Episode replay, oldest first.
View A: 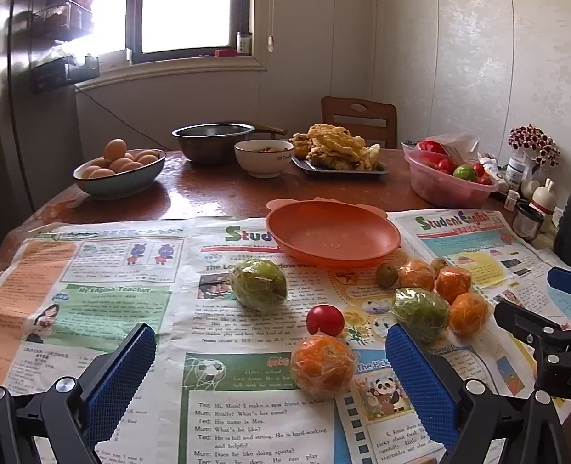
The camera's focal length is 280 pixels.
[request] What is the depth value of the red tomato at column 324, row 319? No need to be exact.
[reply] The red tomato at column 324, row 319 sits about 0.20 m away.
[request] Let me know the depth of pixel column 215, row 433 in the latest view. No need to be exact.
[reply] Pixel column 215, row 433 in the latest view sits about 0.14 m away.
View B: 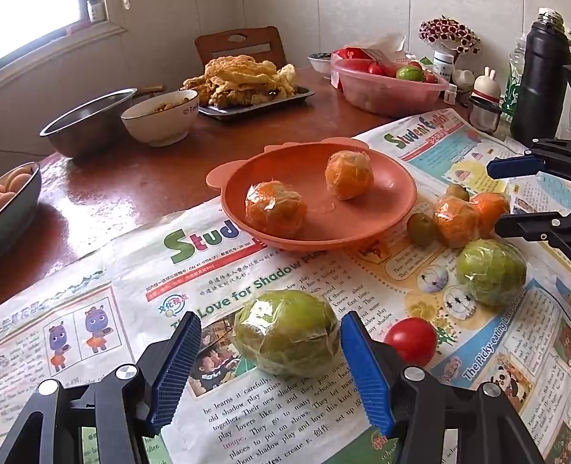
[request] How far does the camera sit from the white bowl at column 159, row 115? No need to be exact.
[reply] The depth is 0.31 m.
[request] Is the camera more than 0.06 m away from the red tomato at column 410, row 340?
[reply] yes
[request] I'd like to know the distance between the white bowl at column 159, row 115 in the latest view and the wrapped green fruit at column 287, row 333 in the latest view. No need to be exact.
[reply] Best guess: 0.31 m.
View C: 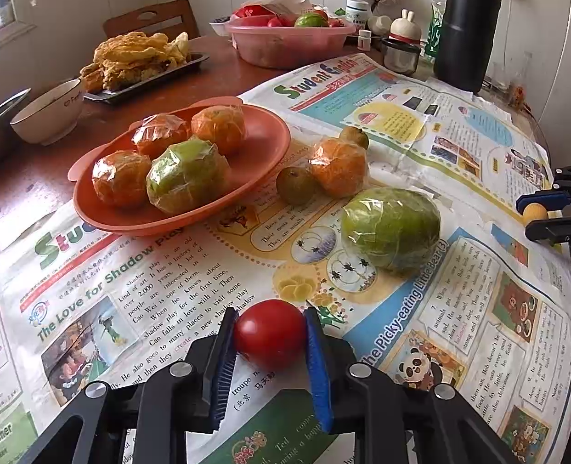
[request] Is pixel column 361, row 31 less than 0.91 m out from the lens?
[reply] yes
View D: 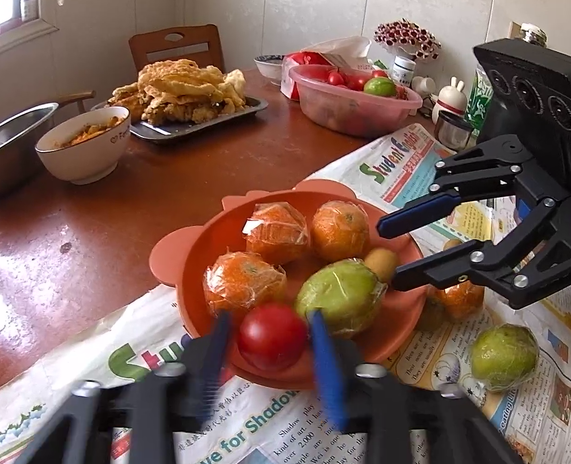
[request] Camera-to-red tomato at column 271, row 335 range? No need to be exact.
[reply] 0.10 m.
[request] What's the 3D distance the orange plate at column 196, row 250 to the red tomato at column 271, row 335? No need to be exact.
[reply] About 0.08 m.
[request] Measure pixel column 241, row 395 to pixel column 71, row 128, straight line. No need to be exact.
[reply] They're about 0.35 m apart.
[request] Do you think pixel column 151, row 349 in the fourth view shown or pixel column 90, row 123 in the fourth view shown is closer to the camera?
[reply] It looks like pixel column 151, row 349 in the fourth view shown is nearer.
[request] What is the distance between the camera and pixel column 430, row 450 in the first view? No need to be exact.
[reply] That's 0.12 m.
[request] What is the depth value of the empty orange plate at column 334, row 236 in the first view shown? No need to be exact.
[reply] The depth is 0.35 m.
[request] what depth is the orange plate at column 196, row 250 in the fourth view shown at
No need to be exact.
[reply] Estimated at 0.16 m.
